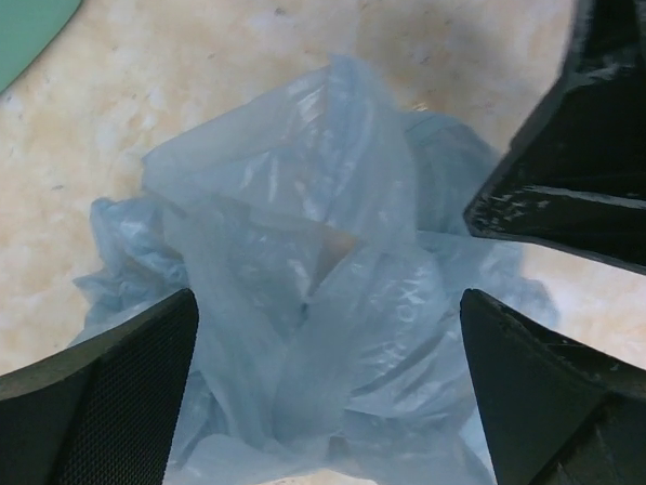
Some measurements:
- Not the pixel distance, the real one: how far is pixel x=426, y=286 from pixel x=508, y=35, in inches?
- 5.8 in
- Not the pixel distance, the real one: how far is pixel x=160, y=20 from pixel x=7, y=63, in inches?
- 3.2 in
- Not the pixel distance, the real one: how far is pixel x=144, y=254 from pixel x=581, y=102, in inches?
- 7.2 in
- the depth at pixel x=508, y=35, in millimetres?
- 250 mm
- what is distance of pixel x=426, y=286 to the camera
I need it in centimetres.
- 21.5 cm
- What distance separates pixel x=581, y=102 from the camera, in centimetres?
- 12.1 cm
